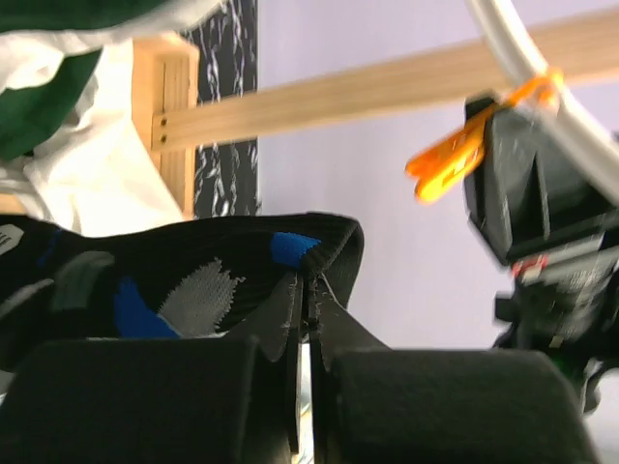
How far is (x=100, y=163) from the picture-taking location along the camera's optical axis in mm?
387

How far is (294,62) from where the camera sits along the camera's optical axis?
2.403ft

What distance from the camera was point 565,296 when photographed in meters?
0.24

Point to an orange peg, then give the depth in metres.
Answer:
(455,153), 0.182 metres

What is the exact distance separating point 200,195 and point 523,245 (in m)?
0.48

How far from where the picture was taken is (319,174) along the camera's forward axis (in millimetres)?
726

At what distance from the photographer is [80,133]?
13.91 inches

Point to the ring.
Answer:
[513, 48]

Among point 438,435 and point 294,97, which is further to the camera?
point 294,97

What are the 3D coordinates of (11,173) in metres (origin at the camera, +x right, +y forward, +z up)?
(-0.249, 0.309, 0.052)

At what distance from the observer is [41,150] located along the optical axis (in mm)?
320

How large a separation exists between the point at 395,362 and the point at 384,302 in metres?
0.67

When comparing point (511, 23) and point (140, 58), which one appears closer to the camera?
point (511, 23)

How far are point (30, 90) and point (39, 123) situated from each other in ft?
0.08

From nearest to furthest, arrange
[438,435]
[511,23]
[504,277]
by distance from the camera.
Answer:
1. [438,435]
2. [511,23]
3. [504,277]

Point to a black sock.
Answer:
(193, 280)

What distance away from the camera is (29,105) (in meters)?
0.28

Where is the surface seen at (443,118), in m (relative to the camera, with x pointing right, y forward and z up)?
(0.221, 0.626, 0.196)

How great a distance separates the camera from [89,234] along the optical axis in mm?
345

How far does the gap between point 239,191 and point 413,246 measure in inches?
12.66
